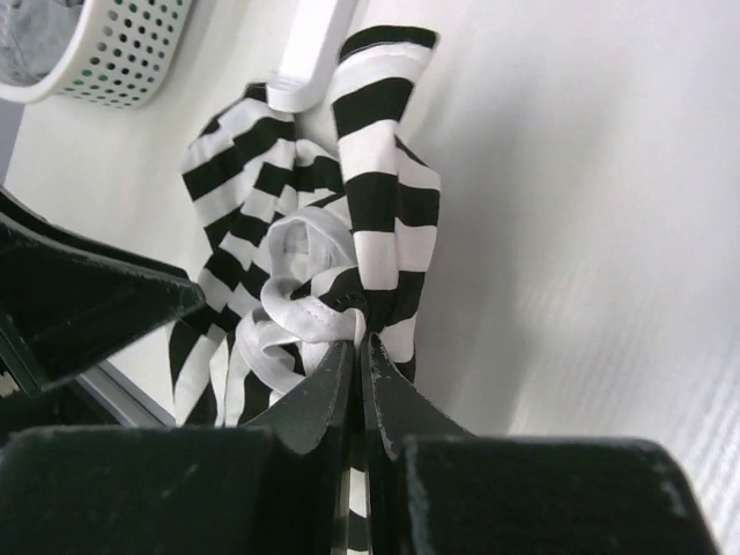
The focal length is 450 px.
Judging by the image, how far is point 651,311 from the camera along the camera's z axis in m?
0.213

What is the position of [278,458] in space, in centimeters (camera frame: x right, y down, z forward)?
(-0.8, 1.5, 3.9)

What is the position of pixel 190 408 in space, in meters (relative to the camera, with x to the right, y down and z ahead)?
(-0.113, 0.080, 0.283)

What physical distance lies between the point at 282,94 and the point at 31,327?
0.193 m

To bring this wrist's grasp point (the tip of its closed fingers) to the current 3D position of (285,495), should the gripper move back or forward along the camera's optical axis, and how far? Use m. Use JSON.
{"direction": "back", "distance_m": 0.106}

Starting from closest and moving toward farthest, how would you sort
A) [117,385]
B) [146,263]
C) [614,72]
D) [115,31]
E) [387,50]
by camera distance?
1. [387,50]
2. [614,72]
3. [146,263]
4. [115,31]
5. [117,385]

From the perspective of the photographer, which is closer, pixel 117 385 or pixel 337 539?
pixel 337 539

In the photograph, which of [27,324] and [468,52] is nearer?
[27,324]

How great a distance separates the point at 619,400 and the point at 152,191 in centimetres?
38.4

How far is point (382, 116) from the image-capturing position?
0.143 meters

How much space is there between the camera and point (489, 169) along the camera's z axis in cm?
25.5

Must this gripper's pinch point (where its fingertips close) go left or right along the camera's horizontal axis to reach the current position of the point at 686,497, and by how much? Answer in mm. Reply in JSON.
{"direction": "right", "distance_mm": 26}

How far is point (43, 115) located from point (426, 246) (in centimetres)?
52.5

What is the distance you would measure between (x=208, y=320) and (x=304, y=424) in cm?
23.9

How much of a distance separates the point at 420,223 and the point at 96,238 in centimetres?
38.0

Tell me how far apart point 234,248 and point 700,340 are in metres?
0.269

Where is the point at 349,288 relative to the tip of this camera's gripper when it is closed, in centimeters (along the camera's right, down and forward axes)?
(-0.3, -1.8, 0.3)

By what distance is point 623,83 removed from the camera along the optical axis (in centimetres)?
22.5

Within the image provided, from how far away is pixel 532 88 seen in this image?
24.6 centimetres

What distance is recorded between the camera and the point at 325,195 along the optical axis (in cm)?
28.6

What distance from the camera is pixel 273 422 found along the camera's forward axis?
0.259 ft

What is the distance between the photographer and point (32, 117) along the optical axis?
0.507 metres

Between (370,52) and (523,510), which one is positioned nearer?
(523,510)

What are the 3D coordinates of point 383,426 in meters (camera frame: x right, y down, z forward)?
(0.002, 0.025, 0.077)

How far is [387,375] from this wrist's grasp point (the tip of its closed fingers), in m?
0.045

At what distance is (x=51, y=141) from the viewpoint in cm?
48.3

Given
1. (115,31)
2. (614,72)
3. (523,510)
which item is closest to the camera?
(523,510)
